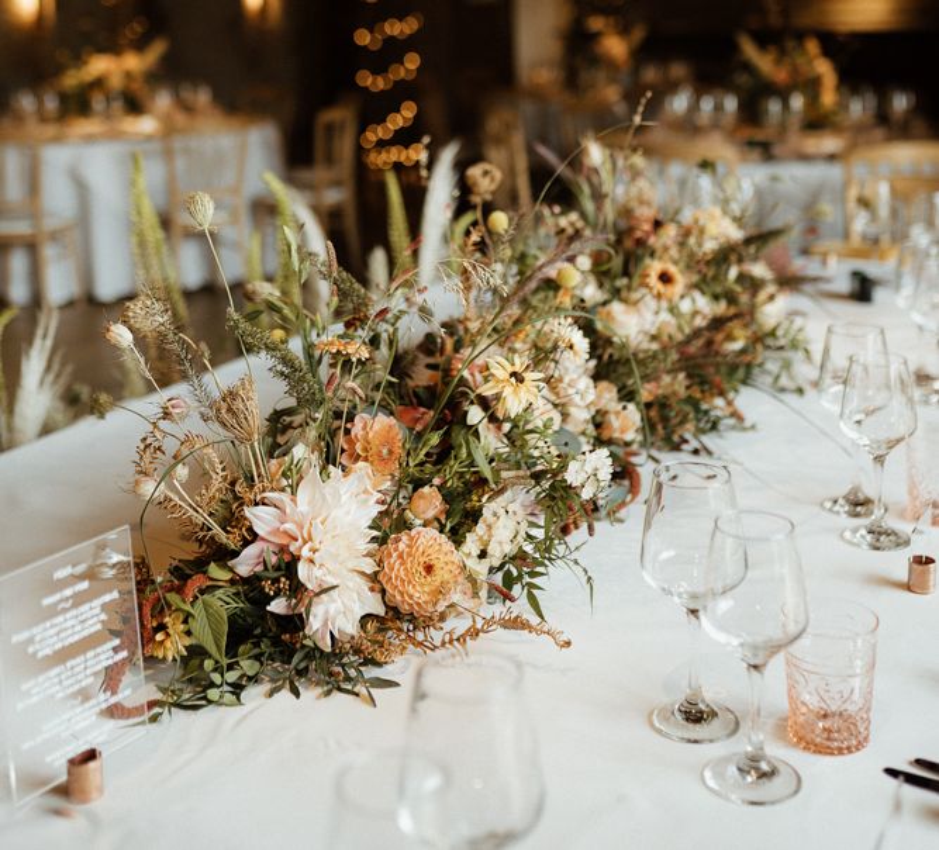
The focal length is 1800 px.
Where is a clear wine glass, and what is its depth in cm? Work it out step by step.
Pixel: (755, 635)
Edge pixels: (752, 804), (755, 511)
Size in the image = √((755 - 752)² + (804 - 511)²) = 293 px
True size ≈ 19.5 cm
Distance from the camera = focal length × true size / size in the image = 1800 × 19.5 / 293 = 119.8 cm
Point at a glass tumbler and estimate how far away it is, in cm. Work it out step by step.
Pixel: (832, 679)
Edge pixels: (824, 752), (842, 600)
Size in the image = √((842 - 824)² + (752 - 600)²) = 153 px
True size ≈ 11.0 cm
Distance from the camera = focal length × true size / size in the image = 1800 × 11.0 / 153 = 129.4 cm
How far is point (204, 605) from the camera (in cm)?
133.2
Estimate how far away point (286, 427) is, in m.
1.507
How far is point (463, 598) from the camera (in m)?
1.425
